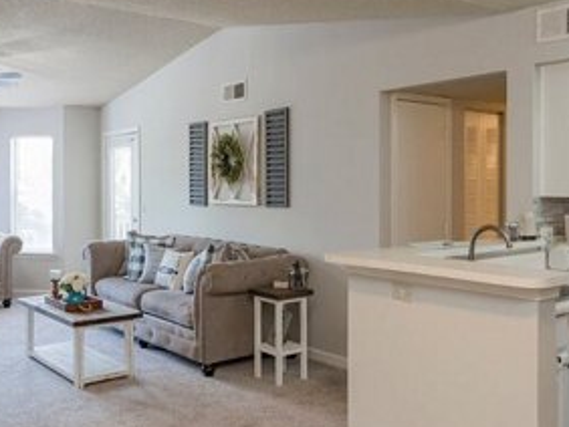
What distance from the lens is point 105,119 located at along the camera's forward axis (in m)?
8.19

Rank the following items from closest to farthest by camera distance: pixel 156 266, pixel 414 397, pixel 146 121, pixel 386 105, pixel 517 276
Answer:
pixel 517 276 < pixel 414 397 < pixel 386 105 < pixel 156 266 < pixel 146 121

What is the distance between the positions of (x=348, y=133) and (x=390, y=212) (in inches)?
26.9

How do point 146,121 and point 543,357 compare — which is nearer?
point 543,357

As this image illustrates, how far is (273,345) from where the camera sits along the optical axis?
4.98 m

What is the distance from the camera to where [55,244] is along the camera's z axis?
822 centimetres

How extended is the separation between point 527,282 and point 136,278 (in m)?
4.40

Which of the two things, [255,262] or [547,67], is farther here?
[255,262]

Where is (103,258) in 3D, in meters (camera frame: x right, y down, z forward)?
(-1.76, 0.44, 6.46)

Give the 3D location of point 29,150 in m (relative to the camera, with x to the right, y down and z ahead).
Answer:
(-3.22, -0.80, 8.29)

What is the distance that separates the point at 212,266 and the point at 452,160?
2048 mm

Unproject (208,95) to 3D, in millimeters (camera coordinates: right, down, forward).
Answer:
(-728, -1130, 6352)

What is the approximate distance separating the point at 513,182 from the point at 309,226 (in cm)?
174

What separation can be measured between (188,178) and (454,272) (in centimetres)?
448

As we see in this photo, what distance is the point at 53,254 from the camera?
819cm

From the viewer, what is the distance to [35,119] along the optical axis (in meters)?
8.22

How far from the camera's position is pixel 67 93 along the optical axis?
24.8 ft

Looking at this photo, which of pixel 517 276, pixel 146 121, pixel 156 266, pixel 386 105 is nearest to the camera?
pixel 517 276

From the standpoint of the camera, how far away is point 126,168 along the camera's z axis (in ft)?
25.8

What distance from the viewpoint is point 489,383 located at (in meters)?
2.49

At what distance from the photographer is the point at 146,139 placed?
732 centimetres

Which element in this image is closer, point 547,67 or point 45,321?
point 547,67

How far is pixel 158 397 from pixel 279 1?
2.58 metres
